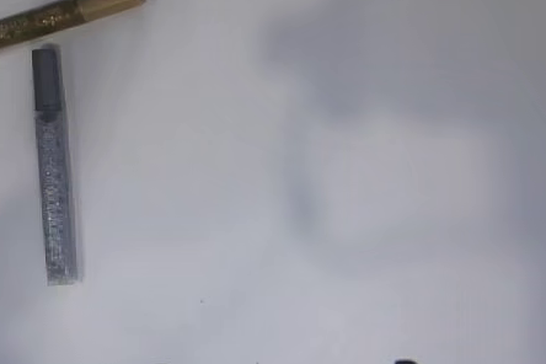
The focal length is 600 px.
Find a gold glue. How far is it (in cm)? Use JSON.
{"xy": [37, 22], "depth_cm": 32.9}
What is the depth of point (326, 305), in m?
0.330
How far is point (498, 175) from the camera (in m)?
0.304
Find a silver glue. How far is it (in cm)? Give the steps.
Position in the image: (53, 166)
Edges: (45, 46), (63, 284)
Size in the image = √((63 - 45)² + (284 - 46)²) = 239 px
Physical size ≈ 13.2 cm
Distance = focal length × physical size / size in the image = 600 × 13.2 / 239 = 33.1 cm
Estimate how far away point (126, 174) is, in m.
0.342
